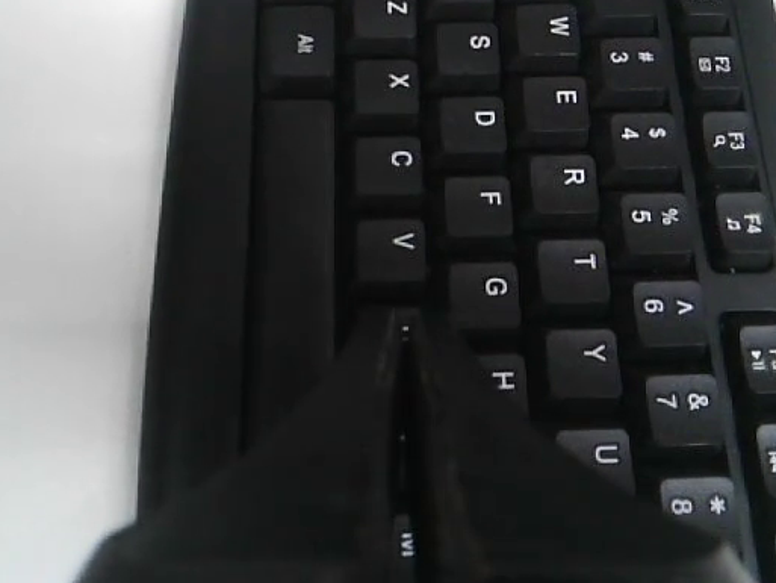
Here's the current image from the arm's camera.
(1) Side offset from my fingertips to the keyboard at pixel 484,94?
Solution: right 20 millimeters
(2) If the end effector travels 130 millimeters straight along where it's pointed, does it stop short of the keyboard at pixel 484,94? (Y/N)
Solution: N
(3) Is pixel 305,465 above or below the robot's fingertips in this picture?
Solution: below
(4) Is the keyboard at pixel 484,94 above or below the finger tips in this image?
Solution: above
